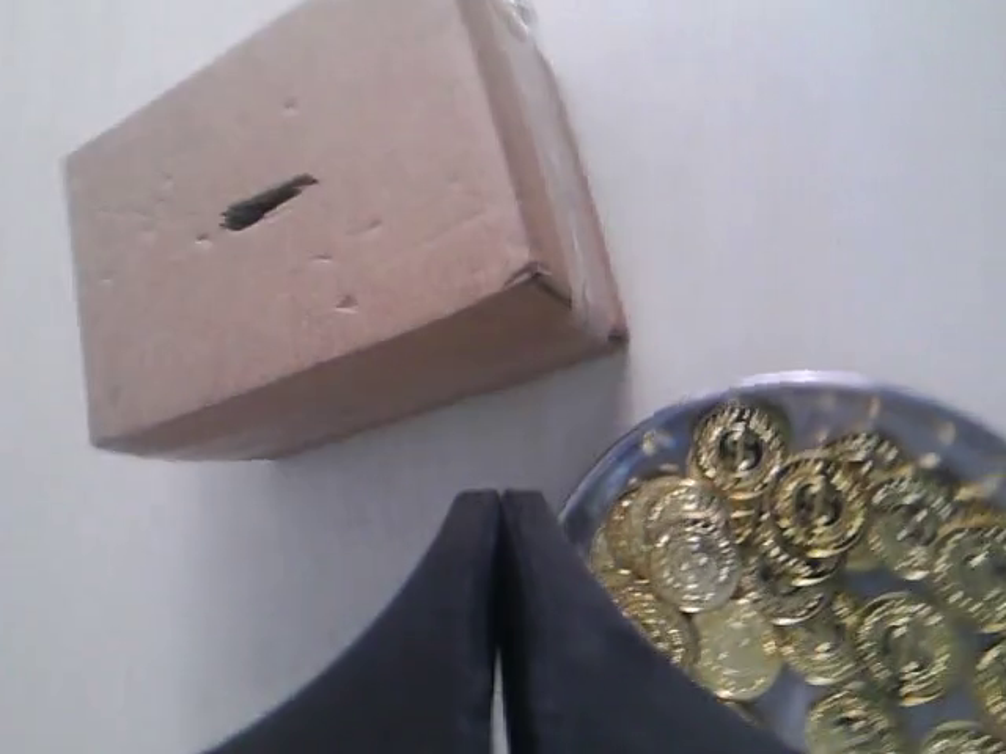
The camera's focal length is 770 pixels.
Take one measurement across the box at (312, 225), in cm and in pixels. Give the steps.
Real size ≈ 15.9 cm
Edge pixels: (253, 37), (374, 424)
Apparent size = √((374 − 253)² + (424 − 37)²) = 405 px
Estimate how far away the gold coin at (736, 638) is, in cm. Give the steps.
Real size ≈ 3.4 cm
Edge pixels: (734, 600), (740, 699)
Apparent size = √((740 − 734)² + (699 − 600)²) = 99 px
Distance = focal length × real size ÷ apparent size = 770 × 3.4 ÷ 99 = 26.4 cm
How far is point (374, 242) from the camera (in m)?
0.25
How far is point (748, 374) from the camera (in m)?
0.29
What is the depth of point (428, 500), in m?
0.34
